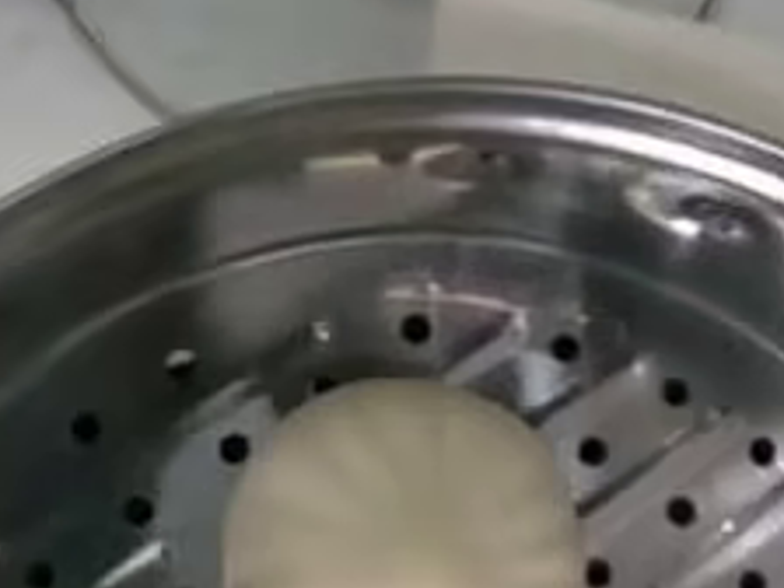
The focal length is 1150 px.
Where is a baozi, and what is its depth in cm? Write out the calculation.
Location: (393, 558)
Opposite edges: (222, 556), (582, 556)
Size in pixels = 582 - 222 = 360 px
Real size: about 7.0 cm
Depth = focal length * real size / size in pixels = 1150 * 7.0 / 360 = 22.4 cm
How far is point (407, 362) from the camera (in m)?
0.267
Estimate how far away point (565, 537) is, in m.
0.225
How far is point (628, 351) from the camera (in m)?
0.269
